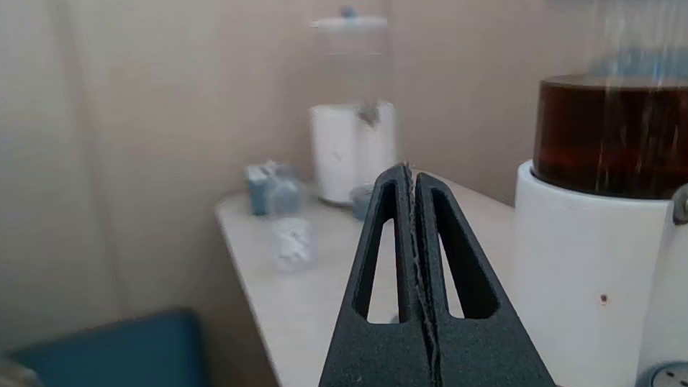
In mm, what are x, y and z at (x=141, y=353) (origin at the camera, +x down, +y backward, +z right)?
(397, -1169, -500)

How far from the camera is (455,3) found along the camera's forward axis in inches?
56.92

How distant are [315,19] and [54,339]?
1.112 meters

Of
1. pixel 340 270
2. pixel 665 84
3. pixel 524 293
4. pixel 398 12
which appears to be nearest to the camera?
pixel 665 84

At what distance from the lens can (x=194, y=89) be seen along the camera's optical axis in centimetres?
124.2

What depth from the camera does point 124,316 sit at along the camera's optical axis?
1353 millimetres

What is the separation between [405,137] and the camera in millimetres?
1526

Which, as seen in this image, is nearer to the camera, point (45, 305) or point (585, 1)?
point (585, 1)

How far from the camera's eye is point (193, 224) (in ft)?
4.424

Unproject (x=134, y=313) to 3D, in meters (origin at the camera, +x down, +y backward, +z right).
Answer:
(0.347, -1.362, -0.600)

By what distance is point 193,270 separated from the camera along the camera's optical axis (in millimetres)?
1389

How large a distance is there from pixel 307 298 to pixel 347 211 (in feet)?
1.394

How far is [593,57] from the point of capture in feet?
1.437

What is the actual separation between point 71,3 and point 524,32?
1.338m

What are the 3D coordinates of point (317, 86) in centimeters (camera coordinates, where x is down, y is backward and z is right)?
(-31.0, -136.5, -7.5)

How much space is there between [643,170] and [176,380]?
39.91 inches

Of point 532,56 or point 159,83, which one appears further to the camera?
point 532,56

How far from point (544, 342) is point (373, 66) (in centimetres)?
80.9

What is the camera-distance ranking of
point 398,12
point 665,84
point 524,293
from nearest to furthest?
point 665,84, point 524,293, point 398,12

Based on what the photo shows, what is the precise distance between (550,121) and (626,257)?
15.5 centimetres

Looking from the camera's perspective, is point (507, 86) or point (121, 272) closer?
point (121, 272)

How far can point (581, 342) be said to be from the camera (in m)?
0.474

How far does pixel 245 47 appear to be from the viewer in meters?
1.260
